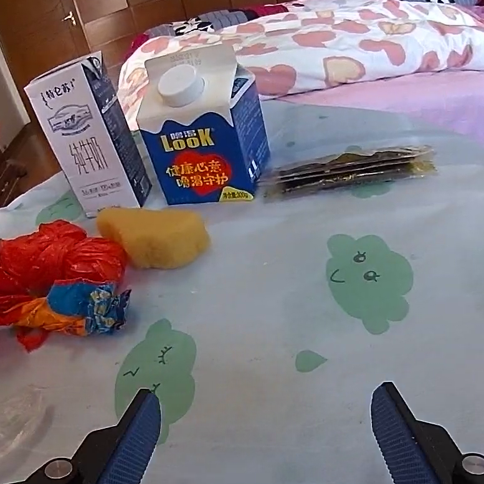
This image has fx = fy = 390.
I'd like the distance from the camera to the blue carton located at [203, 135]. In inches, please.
roughly 9.7 inches
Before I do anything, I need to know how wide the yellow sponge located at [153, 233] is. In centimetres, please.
roughly 3.6 centimetres
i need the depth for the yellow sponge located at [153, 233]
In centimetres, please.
roughly 21.9 centimetres
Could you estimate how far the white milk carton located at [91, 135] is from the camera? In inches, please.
roughly 9.8 inches
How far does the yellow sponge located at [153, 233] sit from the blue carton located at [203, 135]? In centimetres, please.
roughly 8.1 centimetres
